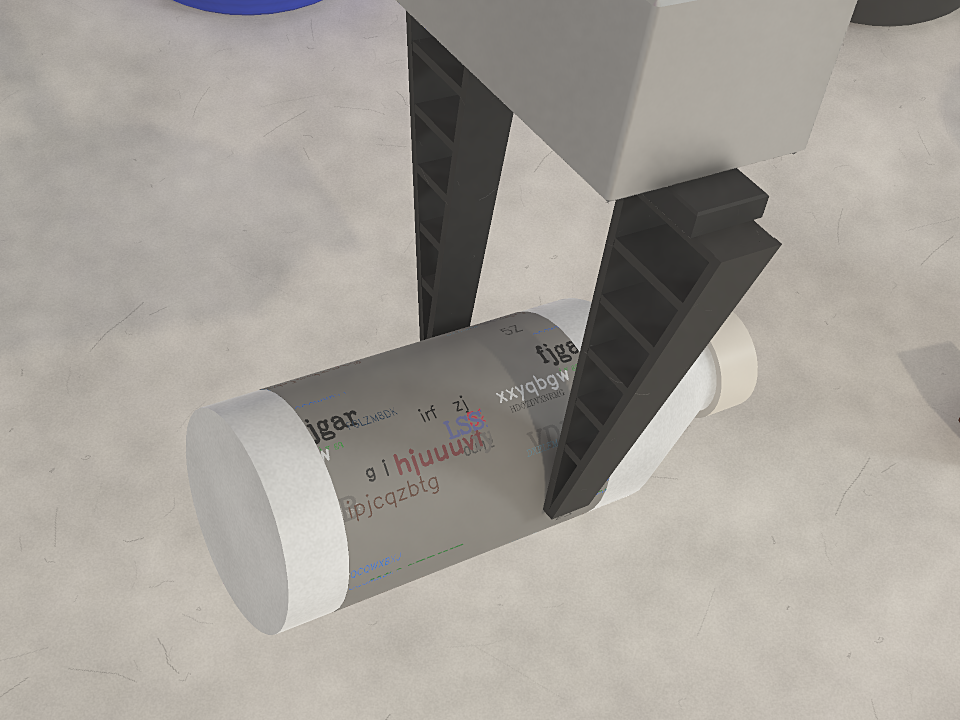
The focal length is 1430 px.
The point at (x=203, y=168) closer than 40 cm to the lens? Answer yes or no. -> no
Is the bottle at (x=413, y=459) at a shallower depth than the point at (x=264, y=6)? Answer yes or no. -> yes
please estimate depth for the point at (x=546, y=37)
In cm, please. Just the number. -> 26.1
Which one is closer up, the point at (x=543, y=104) or the point at (x=412, y=573)? -> point at (x=543, y=104)
